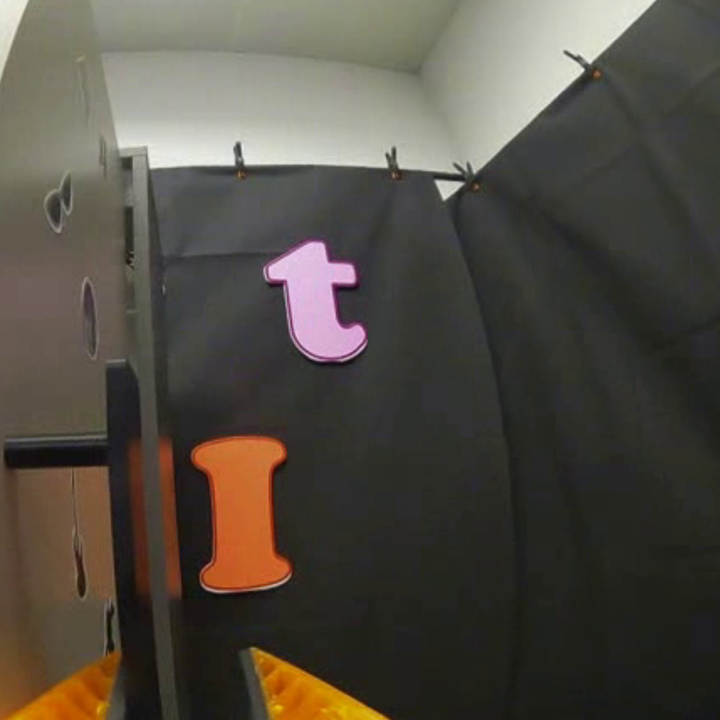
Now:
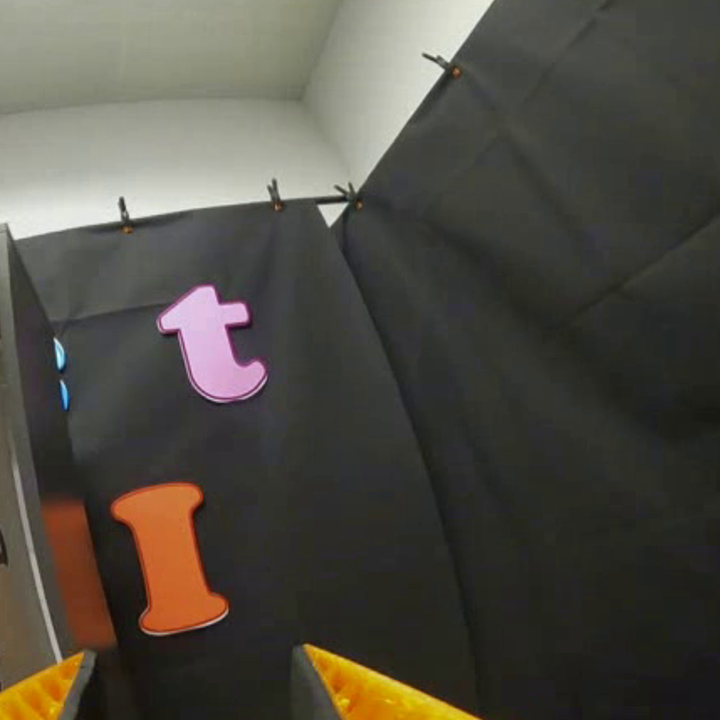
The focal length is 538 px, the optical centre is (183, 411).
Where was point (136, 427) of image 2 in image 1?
[230, 374]
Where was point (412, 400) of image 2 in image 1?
[503, 390]
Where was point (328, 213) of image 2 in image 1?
[443, 190]
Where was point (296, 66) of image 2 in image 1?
[416, 42]
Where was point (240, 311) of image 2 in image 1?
[348, 272]
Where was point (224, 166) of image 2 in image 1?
[337, 129]
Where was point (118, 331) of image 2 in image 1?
[223, 274]
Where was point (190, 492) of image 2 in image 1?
[274, 449]
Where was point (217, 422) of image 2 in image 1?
[310, 381]
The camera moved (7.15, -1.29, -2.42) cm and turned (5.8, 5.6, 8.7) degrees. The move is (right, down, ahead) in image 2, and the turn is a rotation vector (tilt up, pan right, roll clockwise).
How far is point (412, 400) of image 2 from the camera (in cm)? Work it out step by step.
Match in image 1: (503, 390)
Lens distortion: too large to triangulate
Estimated depth ≈ 101.1 cm
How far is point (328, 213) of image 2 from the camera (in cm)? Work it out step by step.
Match in image 1: (443, 190)
Lens distortion: too large to triangulate
Estimated depth ≈ 128.2 cm
